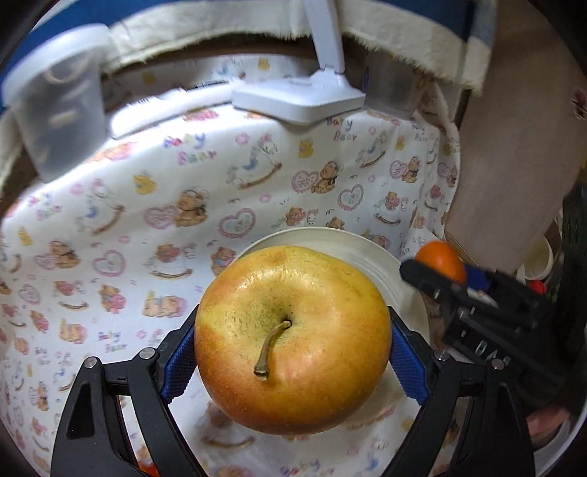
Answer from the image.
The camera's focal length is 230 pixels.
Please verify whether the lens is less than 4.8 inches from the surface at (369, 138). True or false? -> false
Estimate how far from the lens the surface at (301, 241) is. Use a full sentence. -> From the lens, the surface at (301, 241) is about 9.5 inches away.
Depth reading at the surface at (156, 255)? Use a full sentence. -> The surface at (156, 255) appears at a camera distance of 7.1 inches.
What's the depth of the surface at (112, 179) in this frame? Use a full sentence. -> From the viewpoint of this photo, the surface at (112, 179) is 4.5 inches away.
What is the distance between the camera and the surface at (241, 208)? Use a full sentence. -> Seen from the camera, the surface at (241, 208) lies at a depth of 7.7 inches.
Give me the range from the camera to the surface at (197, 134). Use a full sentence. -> The estimated depth of the surface at (197, 134) from the camera is 5.3 inches.
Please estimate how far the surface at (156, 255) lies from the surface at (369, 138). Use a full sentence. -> The surface at (156, 255) and the surface at (369, 138) sit about 9.3 inches from each other.
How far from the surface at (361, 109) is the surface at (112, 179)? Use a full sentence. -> A string stretched from the surface at (112, 179) to the surface at (361, 109) would measure 9.6 inches.
